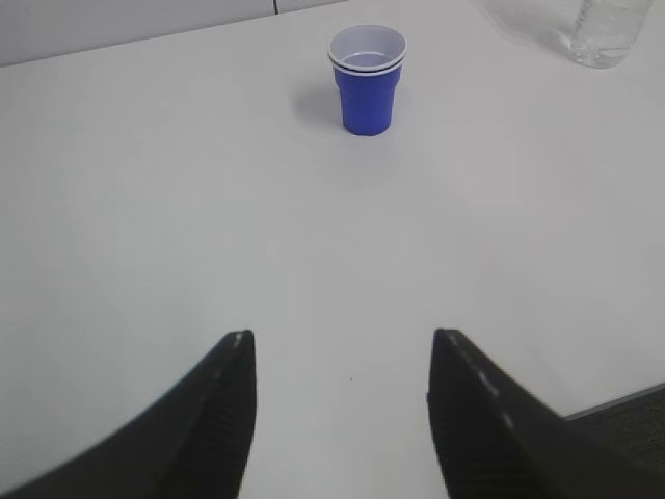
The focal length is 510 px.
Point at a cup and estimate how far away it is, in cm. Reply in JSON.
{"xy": [366, 52], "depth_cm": 50.6}
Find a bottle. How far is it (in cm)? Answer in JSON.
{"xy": [608, 26], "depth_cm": 53.9}
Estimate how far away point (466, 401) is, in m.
0.096
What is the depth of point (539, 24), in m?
0.628
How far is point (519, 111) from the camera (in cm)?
53.0
